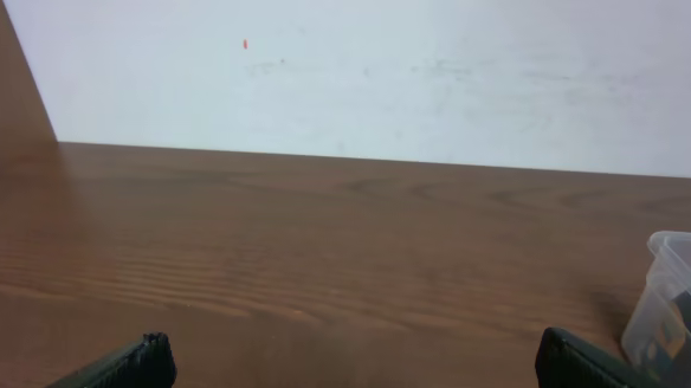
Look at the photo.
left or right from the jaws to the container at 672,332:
right
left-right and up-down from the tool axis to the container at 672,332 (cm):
21.4 right, 10.7 down
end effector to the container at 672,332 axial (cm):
11.8
